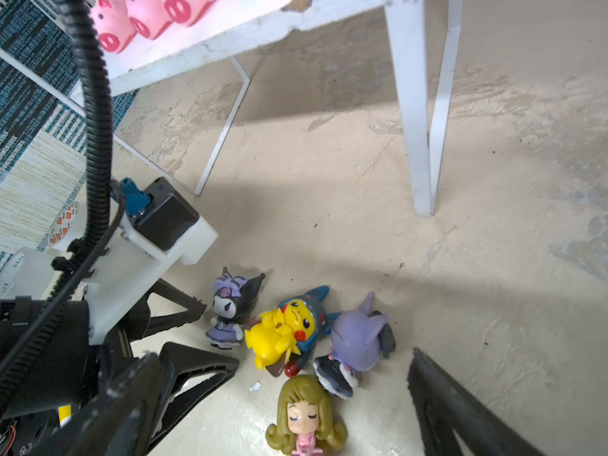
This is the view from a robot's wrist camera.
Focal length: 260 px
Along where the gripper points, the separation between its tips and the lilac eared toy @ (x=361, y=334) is 5.0 cm.
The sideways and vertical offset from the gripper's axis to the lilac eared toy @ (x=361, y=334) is 4.8 cm right and 4.0 cm down.
